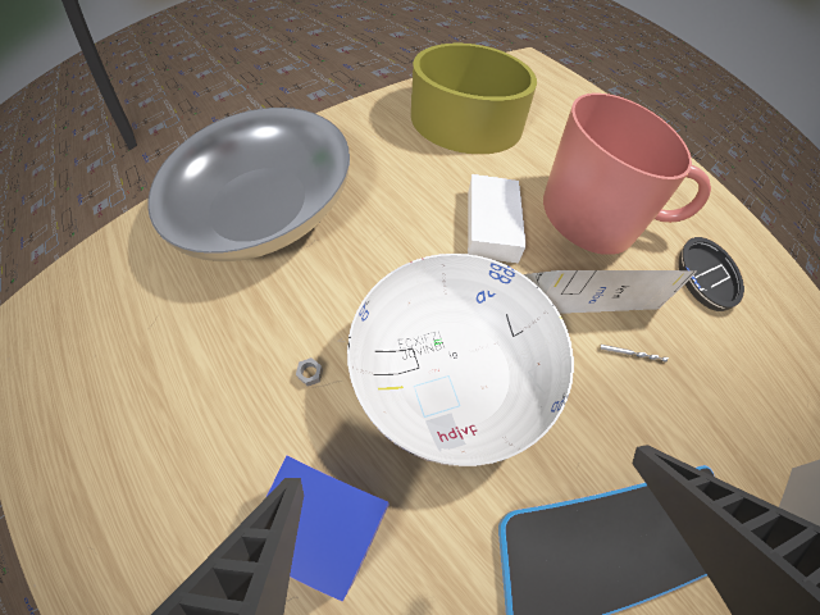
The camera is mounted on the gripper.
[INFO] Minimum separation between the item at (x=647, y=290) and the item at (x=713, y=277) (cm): 3 centimetres
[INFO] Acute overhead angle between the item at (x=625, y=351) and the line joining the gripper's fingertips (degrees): 15°
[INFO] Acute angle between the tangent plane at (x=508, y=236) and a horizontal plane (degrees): 0°
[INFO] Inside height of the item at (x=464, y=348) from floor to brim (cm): 3 centimetres
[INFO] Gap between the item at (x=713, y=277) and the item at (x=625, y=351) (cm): 7 centimetres
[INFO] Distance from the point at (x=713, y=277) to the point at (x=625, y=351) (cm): 13 centimetres
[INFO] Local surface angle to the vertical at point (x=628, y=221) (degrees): 3°
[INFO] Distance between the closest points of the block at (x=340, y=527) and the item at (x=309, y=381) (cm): 4 centimetres
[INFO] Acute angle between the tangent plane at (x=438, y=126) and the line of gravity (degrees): 0°
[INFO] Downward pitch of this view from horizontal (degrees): 61°
